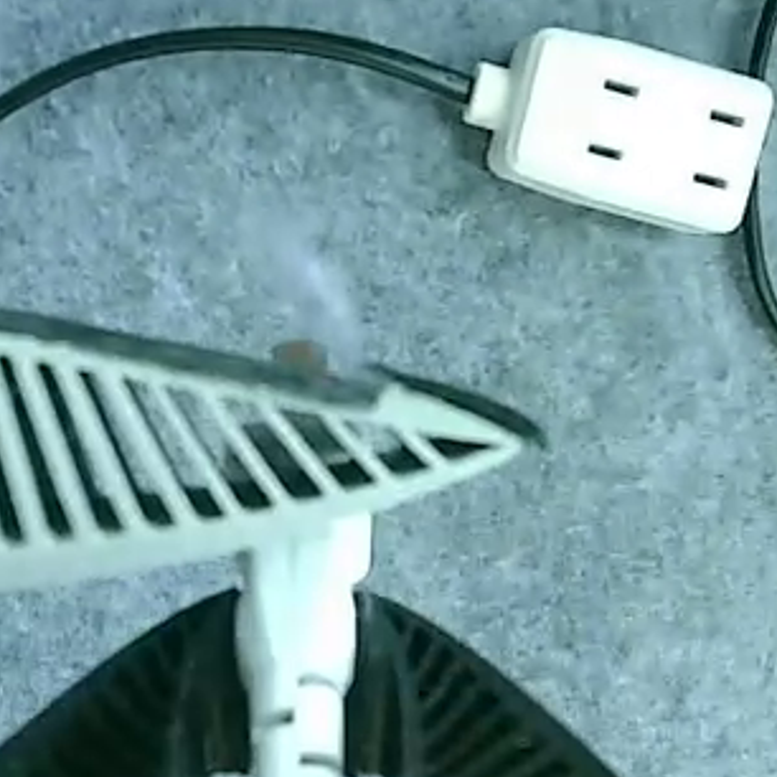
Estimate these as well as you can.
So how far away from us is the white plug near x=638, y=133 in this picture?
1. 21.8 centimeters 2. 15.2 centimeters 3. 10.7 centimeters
1.
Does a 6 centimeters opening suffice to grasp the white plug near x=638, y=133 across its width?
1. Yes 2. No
1.
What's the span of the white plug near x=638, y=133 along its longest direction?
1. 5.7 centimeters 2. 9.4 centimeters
1.
